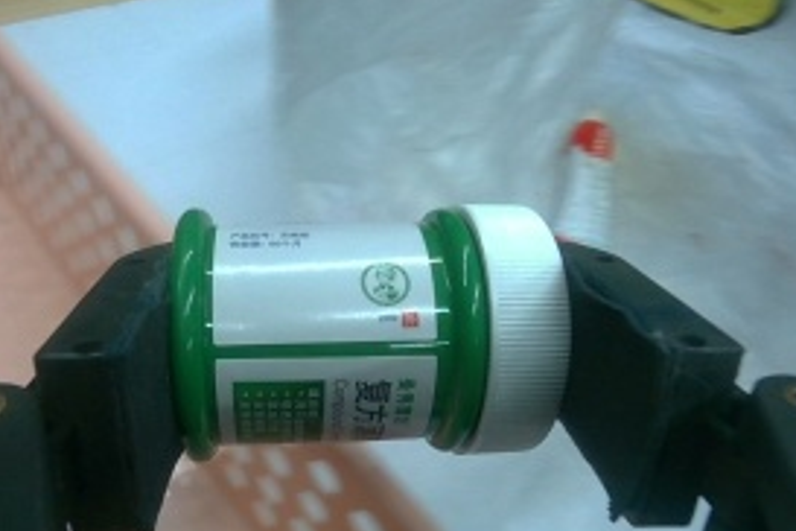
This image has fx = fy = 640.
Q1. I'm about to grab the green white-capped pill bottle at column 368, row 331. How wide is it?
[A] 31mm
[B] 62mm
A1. [A] 31mm

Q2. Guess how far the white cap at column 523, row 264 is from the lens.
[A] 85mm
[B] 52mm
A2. [A] 85mm

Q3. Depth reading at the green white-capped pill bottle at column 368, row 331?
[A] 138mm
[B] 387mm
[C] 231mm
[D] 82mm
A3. [D] 82mm

